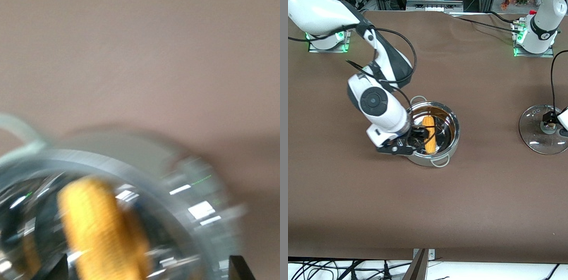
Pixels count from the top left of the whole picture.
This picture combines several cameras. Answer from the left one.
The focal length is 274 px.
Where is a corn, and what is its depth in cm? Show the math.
Position in the image: (100, 264)
Endpoints: (76, 264), (146, 239)
Size in pixels = √((146 − 76)² + (264 − 239)²) = 74 px
True size ≈ 6.0 cm
Distance from the camera = focal length × true size ÷ size in pixels = 274 × 6.0 ÷ 74 = 22.2 cm
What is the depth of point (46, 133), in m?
0.329
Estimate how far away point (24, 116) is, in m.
0.324
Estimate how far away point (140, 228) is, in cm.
22.6
